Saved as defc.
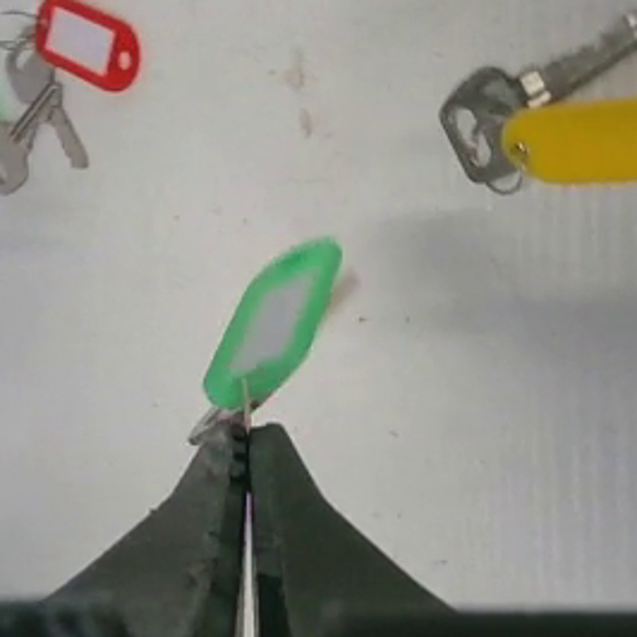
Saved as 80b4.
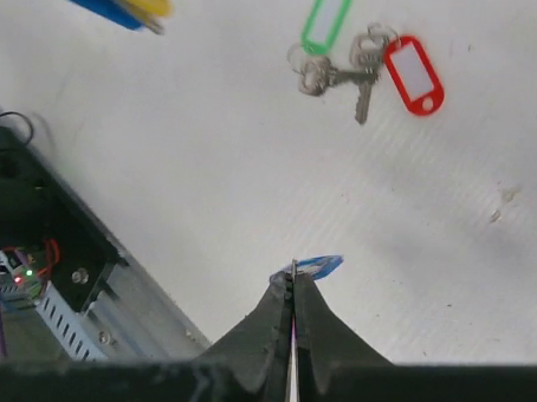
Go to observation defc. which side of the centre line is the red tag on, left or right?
left
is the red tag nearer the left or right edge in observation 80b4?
right
